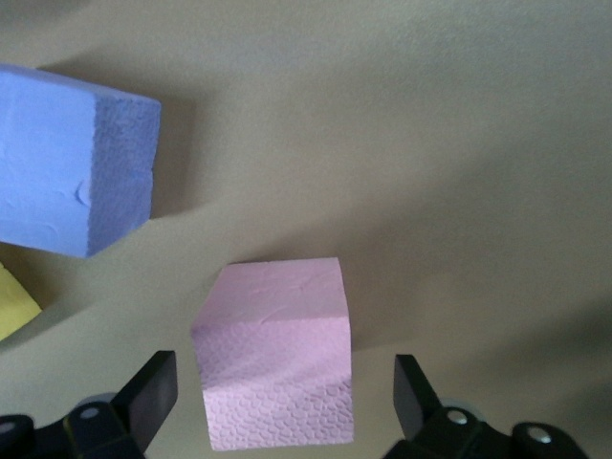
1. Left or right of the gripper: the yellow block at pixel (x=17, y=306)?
Left.
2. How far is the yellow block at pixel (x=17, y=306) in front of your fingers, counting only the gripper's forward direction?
1.1 inches.
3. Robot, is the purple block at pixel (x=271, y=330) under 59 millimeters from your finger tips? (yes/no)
Yes.
